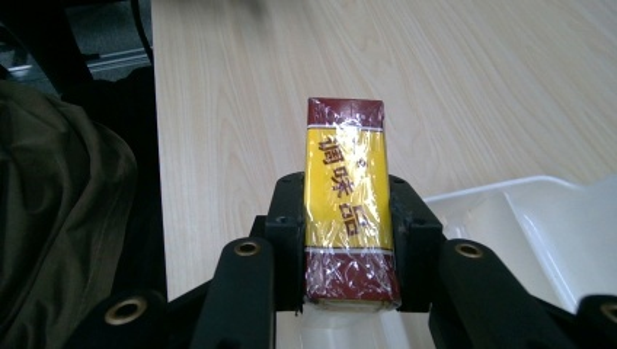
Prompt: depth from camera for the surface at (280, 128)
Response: The camera is 12.5 in from the surface at (280, 128).

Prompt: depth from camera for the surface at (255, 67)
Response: The camera is 14.0 in from the surface at (255, 67).

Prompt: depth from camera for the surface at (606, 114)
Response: The camera is 12.4 in from the surface at (606, 114).

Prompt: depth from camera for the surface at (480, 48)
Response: The camera is 14.2 in from the surface at (480, 48).

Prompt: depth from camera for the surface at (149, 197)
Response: The camera is 15.3 in from the surface at (149, 197).

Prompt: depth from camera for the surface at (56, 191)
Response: The camera is 13.0 in from the surface at (56, 191).

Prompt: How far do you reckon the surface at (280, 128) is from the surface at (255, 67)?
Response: Just about 3.5 in.

